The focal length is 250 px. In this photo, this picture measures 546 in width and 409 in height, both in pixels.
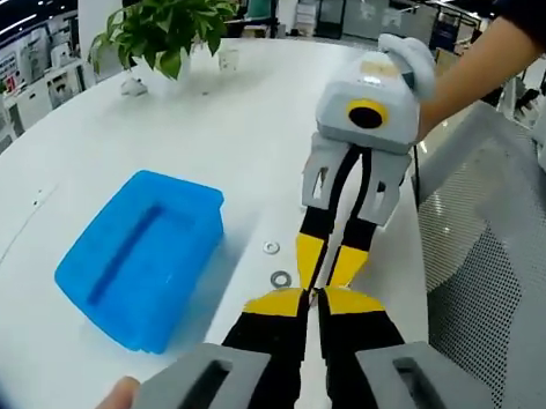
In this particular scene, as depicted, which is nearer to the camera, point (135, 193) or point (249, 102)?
point (135, 193)

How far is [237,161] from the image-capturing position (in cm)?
36.5

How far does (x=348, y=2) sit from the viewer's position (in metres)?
4.274

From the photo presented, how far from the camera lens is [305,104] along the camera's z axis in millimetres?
529

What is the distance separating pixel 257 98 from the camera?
55.3 centimetres

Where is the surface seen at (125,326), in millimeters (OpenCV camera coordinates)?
(-143, 117, 180)

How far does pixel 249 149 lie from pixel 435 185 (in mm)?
297

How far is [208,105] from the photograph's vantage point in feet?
1.717

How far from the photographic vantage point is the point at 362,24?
14.932ft

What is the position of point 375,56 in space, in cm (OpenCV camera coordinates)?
(6.8, -10.2, 13.5)

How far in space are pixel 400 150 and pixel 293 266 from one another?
0.483 feet

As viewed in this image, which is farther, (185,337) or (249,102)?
(249,102)

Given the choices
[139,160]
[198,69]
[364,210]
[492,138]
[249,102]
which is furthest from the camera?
[198,69]

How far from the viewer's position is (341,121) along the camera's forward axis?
15.8 centimetres

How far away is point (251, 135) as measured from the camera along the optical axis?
1.377 feet

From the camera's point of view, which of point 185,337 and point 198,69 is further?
point 198,69

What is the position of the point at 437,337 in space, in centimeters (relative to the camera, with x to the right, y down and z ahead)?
(17.9, 16.3, 20.4)

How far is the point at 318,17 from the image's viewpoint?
190.13 inches

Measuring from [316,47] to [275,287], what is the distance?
1410mm

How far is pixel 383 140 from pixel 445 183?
8.35 inches

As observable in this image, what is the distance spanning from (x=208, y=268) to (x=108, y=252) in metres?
0.119

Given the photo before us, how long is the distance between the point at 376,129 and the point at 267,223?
16.6cm

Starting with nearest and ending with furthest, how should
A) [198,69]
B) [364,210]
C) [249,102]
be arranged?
1. [364,210]
2. [249,102]
3. [198,69]
